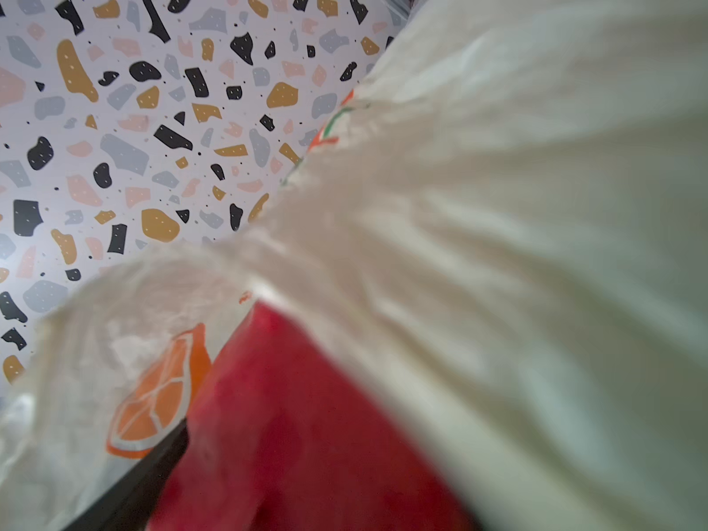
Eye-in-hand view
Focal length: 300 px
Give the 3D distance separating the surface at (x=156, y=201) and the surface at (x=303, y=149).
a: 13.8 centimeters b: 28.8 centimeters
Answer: b: 28.8 centimeters
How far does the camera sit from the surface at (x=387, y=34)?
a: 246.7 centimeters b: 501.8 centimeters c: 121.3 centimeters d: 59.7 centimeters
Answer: d: 59.7 centimeters
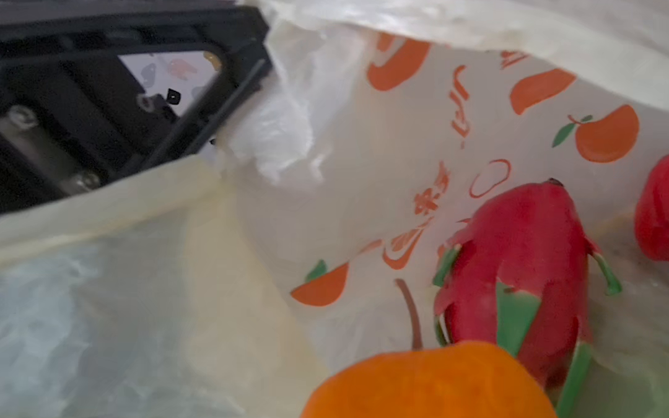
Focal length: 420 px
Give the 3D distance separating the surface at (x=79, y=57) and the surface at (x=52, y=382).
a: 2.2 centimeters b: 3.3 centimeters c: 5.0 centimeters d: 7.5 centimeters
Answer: d: 7.5 centimeters
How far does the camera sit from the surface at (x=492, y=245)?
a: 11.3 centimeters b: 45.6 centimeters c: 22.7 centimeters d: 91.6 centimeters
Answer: c: 22.7 centimeters
